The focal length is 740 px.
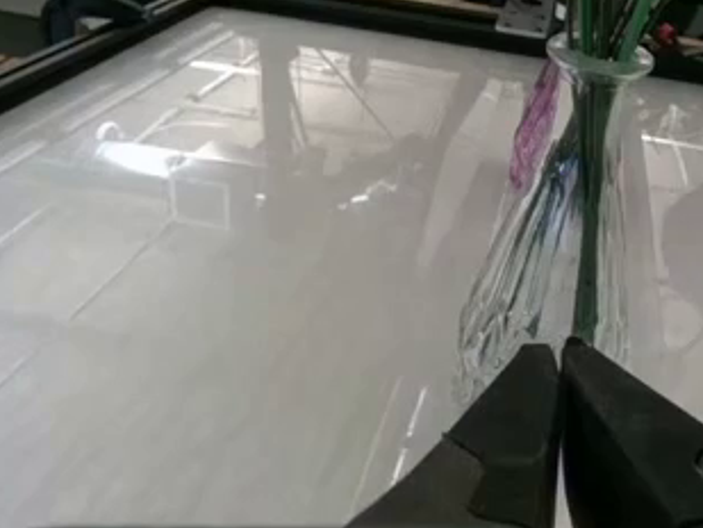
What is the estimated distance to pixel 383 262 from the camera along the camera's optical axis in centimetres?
40.4

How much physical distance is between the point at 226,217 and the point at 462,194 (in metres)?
0.146

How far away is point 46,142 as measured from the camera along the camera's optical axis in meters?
0.507

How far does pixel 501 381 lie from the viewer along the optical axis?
0.292 feet

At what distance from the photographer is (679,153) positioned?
54.5 cm

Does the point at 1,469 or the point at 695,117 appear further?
the point at 695,117

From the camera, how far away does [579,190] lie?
211mm

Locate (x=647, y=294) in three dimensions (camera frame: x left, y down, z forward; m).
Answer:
(-0.163, 0.017, 0.387)

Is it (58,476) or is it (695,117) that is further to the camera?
(695,117)

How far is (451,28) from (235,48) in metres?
0.216

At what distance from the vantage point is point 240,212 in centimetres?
44.3

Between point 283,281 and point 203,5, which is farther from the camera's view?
point 203,5

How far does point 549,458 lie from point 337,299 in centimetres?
30.7

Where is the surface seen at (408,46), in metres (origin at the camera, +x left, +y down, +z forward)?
(-0.056, -0.213, 0.720)

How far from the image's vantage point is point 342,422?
0.308m

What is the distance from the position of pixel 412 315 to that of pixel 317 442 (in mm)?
92

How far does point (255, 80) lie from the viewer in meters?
0.619
